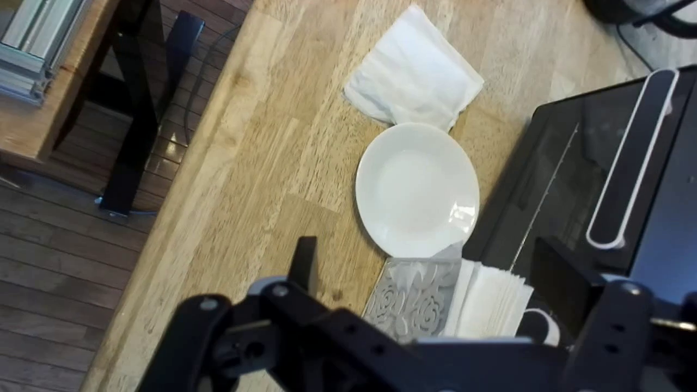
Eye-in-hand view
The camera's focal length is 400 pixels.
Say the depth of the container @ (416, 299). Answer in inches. 14.1
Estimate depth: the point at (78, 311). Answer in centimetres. 109.3
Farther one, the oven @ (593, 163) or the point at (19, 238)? point at (19, 238)
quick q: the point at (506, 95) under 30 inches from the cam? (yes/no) Yes.
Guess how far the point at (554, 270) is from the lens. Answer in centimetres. 14.4
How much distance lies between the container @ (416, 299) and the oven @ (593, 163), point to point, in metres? 0.237
